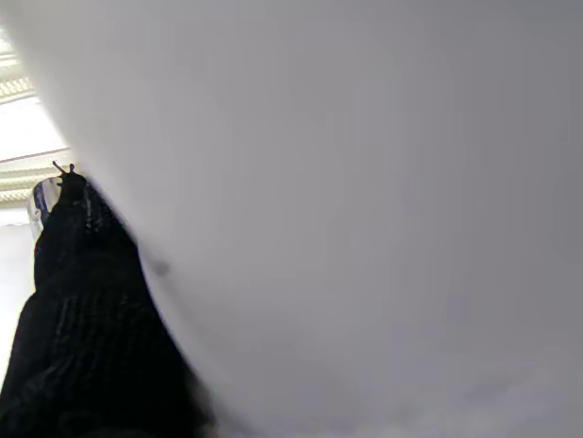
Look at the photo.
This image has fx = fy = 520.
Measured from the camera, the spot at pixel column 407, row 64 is 0.072 metres away.
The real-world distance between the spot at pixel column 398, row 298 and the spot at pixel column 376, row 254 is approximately 0.007 metres.
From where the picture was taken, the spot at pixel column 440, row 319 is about 0.069 metres away.
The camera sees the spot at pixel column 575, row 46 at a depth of 0.066 metres.
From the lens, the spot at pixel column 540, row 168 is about 0.068 metres away.
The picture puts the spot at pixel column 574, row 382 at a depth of 0.067 metres.
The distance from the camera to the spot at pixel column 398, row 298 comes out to 0.070 metres.
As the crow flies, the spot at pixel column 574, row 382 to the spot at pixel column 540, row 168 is 0.028 metres.
